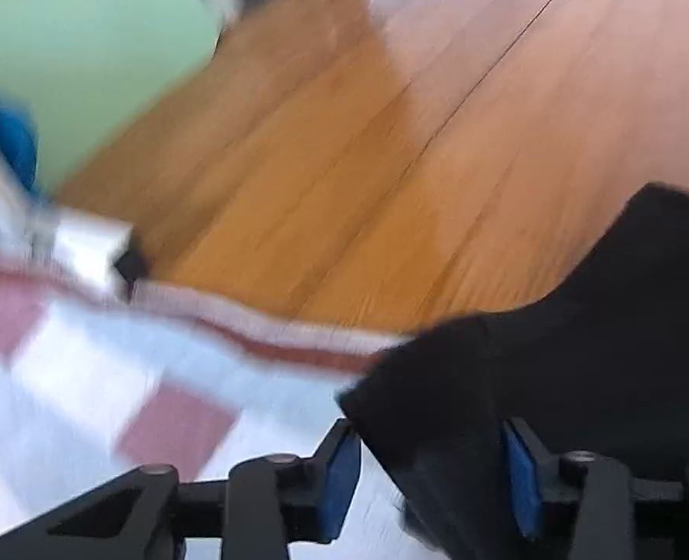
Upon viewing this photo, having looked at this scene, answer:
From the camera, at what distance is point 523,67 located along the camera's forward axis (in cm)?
51.1

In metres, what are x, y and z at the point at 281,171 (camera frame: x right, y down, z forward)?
(-0.056, -0.095, 0.501)

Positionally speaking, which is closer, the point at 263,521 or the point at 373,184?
the point at 263,521

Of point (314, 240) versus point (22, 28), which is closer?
point (314, 240)

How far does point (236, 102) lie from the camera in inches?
25.94

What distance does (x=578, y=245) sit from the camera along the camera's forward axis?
325 mm

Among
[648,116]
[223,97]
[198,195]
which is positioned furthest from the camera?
[223,97]

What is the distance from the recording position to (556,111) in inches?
17.26

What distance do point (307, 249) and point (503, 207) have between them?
13.9 centimetres

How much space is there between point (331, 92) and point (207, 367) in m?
0.357

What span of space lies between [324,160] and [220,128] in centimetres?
19.2

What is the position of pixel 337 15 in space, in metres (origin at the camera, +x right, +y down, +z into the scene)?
(-0.019, -0.392, 0.799)

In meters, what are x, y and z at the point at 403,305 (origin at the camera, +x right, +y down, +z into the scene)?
(0.034, 0.015, 0.338)

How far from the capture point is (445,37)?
0.617 metres

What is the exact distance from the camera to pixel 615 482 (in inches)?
3.42

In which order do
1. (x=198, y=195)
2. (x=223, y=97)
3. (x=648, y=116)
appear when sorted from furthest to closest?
(x=223, y=97) → (x=198, y=195) → (x=648, y=116)

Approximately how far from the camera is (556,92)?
46.0 cm

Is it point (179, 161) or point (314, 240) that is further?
point (179, 161)

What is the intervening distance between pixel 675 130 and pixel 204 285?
37.3 cm

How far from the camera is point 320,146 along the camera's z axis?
51.3 cm

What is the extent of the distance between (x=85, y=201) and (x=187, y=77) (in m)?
0.271

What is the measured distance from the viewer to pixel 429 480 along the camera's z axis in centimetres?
14.7

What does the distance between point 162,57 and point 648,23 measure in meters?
0.627
